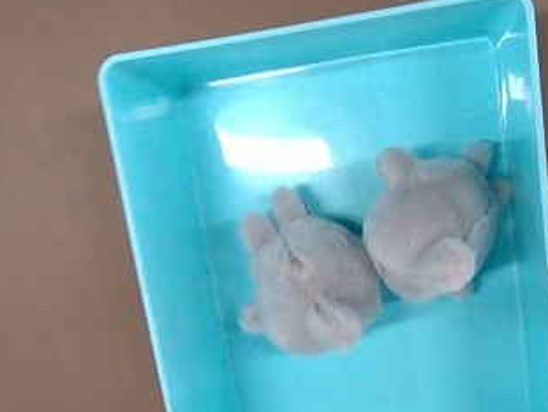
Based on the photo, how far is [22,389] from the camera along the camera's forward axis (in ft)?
1.83

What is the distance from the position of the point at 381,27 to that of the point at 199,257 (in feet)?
0.68

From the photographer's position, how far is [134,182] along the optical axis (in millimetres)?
428

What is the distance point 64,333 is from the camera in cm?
54.6

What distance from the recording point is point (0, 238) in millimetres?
549

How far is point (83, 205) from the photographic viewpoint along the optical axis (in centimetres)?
53.2

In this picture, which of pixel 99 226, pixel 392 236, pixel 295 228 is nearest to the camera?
pixel 392 236

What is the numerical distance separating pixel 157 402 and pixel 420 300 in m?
0.24

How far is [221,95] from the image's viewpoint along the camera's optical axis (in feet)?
1.65

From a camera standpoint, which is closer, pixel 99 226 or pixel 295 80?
pixel 295 80

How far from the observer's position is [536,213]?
386mm

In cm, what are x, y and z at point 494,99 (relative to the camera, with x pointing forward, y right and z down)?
(46.0, 14.9, -7.2)

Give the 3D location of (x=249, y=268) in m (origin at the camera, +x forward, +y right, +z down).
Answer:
(0.511, -0.018, 0.047)

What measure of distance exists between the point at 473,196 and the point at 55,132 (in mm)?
307

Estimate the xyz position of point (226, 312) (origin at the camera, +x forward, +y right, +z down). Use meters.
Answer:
(0.518, -0.035, 0.081)

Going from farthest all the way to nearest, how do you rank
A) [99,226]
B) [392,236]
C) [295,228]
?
1. [99,226]
2. [295,228]
3. [392,236]

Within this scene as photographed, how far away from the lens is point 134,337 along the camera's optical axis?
534 mm

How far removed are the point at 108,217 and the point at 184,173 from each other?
0.07 metres

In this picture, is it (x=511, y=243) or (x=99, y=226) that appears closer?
(x=511, y=243)

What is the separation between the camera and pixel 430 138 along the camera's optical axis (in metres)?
0.47

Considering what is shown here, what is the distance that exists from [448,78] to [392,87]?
38 mm

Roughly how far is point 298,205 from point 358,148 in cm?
6.0

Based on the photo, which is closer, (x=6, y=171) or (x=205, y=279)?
(x=205, y=279)
